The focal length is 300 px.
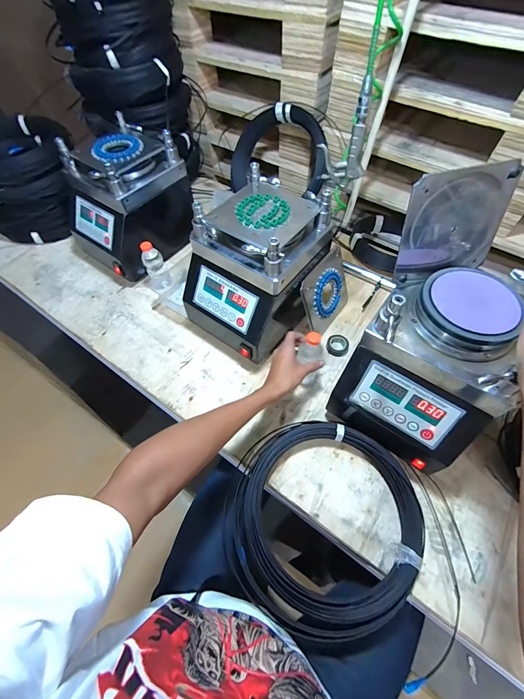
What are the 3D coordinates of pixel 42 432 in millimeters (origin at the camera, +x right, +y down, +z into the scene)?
(-786, 296, 1081)

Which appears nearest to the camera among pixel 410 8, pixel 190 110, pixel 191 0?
pixel 410 8

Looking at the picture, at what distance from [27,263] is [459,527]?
4.170 ft

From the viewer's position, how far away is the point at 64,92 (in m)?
1.291

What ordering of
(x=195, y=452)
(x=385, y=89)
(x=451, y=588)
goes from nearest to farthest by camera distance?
(x=195, y=452) < (x=451, y=588) < (x=385, y=89)

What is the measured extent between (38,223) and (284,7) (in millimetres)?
893

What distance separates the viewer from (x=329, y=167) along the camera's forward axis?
61.6 centimetres

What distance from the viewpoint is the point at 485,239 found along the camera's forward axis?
1.619 feet

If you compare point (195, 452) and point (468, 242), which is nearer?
point (195, 452)

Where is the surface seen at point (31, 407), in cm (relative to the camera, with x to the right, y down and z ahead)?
(-80.4, 20.1, 105.3)

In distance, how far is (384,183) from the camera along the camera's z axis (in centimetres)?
93.7

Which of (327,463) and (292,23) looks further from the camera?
(292,23)

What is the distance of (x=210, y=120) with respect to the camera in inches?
45.48

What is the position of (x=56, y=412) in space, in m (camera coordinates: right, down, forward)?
(-0.741, 0.226, 1.087)

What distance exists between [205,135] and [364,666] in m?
1.556

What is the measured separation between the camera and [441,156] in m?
0.784

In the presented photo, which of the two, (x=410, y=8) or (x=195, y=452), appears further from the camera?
(x=410, y=8)

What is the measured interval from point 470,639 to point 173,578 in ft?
1.582

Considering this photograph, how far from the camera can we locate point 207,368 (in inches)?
28.37

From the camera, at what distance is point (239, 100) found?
3.208 feet

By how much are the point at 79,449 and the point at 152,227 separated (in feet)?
2.832

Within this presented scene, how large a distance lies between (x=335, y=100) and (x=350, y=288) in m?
0.513

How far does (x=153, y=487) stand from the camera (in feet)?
1.131
